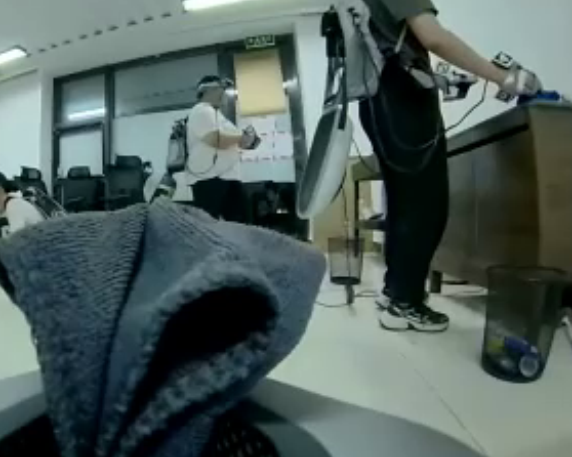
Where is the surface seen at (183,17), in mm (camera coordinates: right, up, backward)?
(-994, 2489, -3083)

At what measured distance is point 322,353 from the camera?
958 millimetres

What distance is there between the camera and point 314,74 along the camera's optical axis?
330.1 centimetres

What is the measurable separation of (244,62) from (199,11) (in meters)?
0.808

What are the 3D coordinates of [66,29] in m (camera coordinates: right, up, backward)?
(-2.433, 2.517, -2.695)

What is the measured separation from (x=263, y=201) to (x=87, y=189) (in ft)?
7.023

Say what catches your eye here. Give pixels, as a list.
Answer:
- dark blue-grey cloth [154,314]

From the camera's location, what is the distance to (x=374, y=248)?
3.146 metres

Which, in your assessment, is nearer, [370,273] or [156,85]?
[370,273]

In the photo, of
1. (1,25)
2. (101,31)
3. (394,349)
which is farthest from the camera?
(101,31)

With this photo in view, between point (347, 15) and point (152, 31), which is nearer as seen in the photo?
point (347, 15)

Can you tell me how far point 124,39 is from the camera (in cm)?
315.9

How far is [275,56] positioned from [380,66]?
2887 millimetres

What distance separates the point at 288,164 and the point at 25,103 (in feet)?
12.031

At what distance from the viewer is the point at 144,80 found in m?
3.510

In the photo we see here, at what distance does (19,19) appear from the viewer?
2.158 metres

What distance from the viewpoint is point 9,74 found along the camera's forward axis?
116.55 inches

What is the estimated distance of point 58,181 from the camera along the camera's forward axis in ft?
10.385
